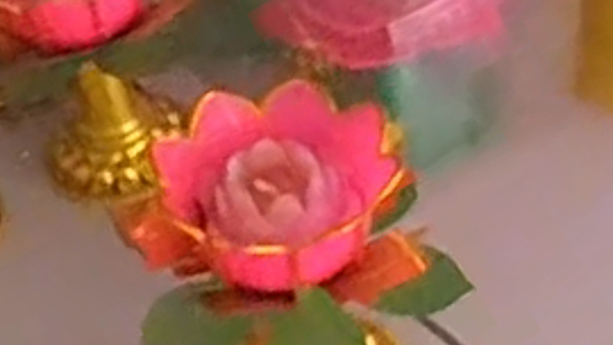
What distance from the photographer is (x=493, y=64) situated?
49.2cm

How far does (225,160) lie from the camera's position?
379mm

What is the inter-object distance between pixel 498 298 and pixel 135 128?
0.526ft

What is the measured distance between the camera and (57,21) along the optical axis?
0.458m

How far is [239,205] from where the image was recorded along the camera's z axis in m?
0.369

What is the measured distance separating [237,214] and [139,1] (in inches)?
4.95

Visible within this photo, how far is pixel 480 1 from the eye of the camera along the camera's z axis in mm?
480

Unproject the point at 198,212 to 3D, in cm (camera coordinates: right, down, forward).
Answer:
(-3.1, 1.2, 37.7)

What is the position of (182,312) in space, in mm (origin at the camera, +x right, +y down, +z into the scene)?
(-36, 40, 377)

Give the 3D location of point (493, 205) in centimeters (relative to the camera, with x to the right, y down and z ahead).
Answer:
(7.4, 1.3, 51.2)

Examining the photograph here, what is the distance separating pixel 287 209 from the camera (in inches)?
14.30

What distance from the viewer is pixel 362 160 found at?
391 millimetres

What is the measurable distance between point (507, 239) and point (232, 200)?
176 millimetres

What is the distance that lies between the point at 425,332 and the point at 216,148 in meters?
0.105

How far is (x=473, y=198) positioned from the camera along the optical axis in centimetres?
51.3

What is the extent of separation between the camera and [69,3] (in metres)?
0.457

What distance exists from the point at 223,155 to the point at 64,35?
110 mm

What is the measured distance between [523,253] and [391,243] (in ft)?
0.464
